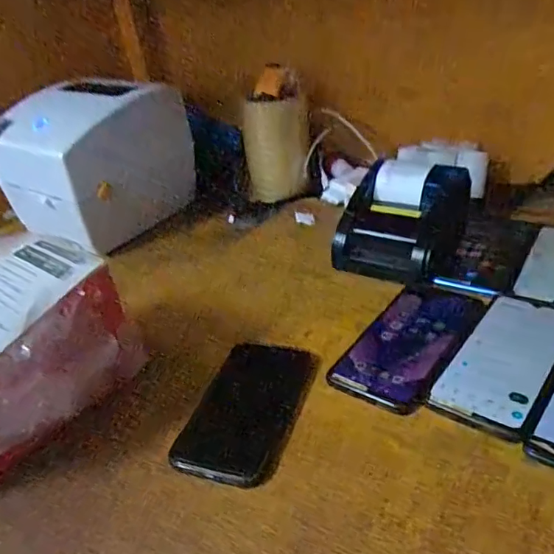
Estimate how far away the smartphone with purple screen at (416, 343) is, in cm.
45.8
